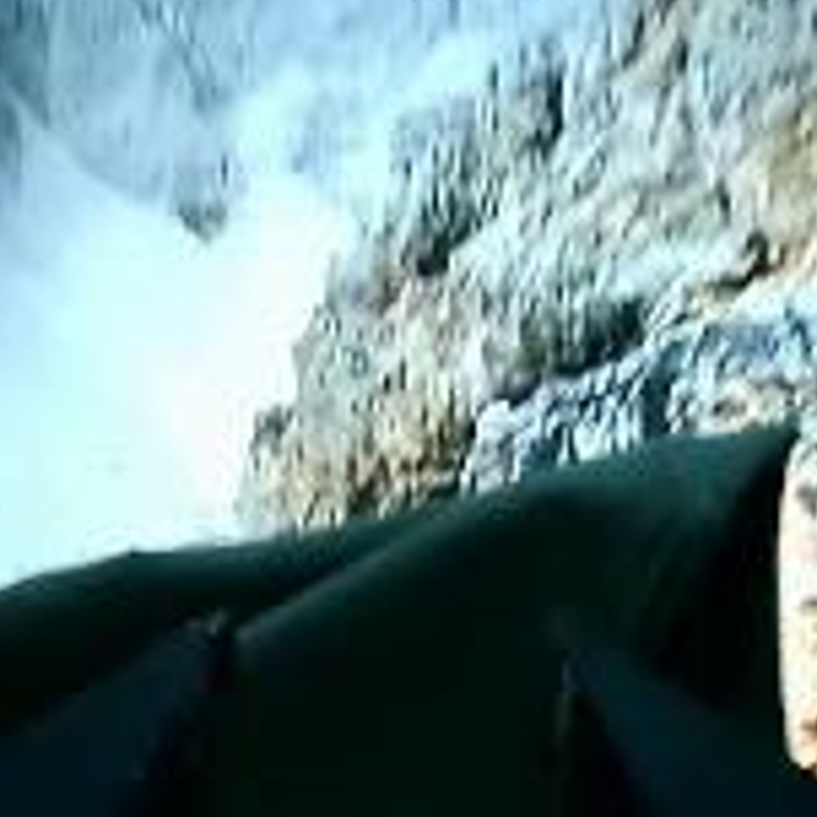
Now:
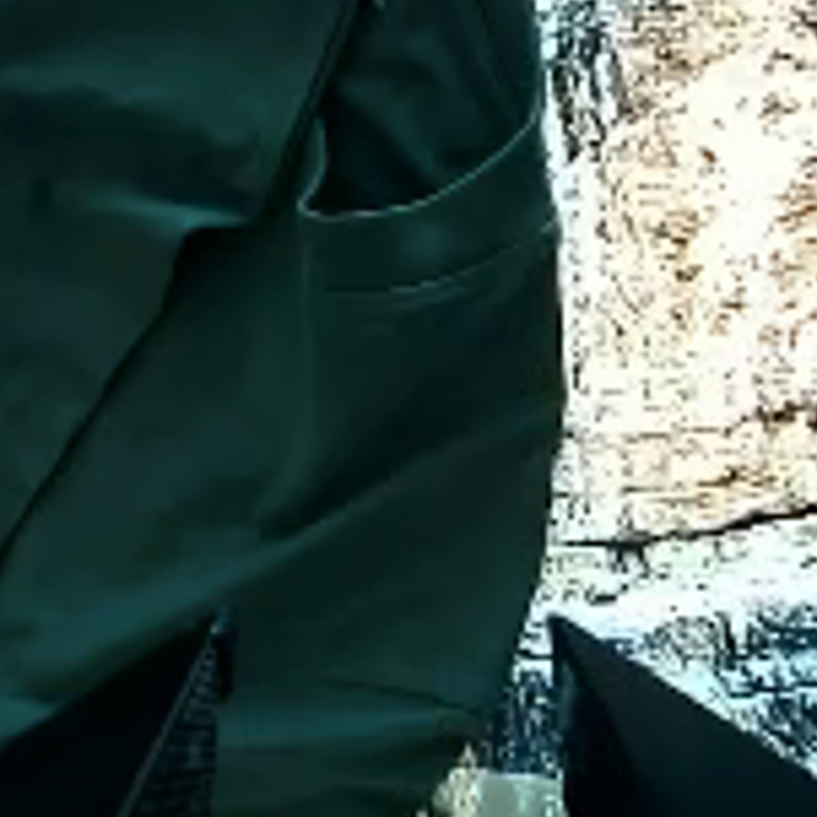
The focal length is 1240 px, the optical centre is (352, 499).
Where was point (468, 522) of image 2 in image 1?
out of view
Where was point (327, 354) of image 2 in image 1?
out of view
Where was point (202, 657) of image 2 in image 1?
on the gripper
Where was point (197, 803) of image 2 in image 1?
on the gripper
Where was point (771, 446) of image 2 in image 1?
out of view
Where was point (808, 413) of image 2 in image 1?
out of view
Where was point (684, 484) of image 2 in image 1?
out of view
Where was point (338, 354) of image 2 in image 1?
out of view
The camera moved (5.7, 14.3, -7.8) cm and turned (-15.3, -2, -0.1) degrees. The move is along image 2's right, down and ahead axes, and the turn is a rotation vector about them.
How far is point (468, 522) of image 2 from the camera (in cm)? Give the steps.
In image 1: out of view, so can't triangulate
Estimated depth ≈ 38.7 cm
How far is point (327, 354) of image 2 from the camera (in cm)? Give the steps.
In image 1: out of view, so can't triangulate
Estimated depth ≈ 38.3 cm
